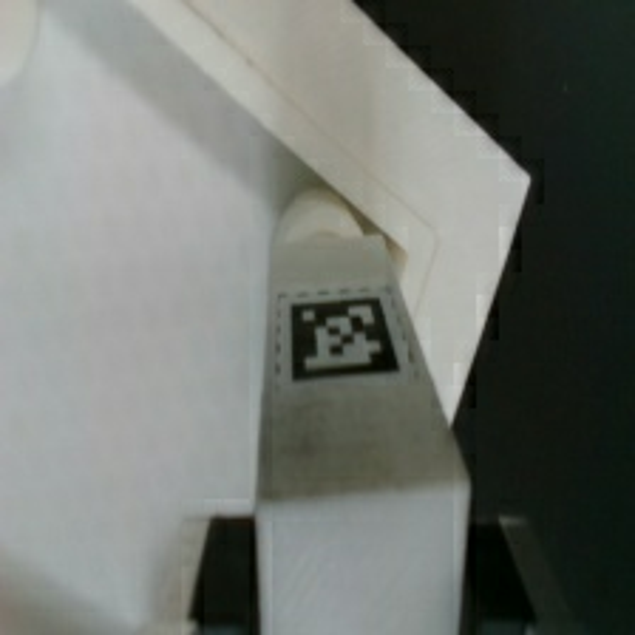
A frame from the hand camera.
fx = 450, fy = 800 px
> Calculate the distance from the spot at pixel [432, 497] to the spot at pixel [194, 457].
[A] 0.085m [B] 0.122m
[B]
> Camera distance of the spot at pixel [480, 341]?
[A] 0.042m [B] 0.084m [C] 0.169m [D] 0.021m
[C]
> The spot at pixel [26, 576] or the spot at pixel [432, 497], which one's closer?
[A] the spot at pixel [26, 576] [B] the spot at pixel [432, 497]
[B]
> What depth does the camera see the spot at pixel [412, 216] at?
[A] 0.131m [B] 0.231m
[A]
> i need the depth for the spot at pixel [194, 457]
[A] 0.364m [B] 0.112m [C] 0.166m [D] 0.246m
[C]
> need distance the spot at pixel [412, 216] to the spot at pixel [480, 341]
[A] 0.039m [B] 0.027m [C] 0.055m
[C]
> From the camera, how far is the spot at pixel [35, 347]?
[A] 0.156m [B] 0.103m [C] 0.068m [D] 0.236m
[A]
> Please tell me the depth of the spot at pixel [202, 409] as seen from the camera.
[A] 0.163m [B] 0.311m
[A]
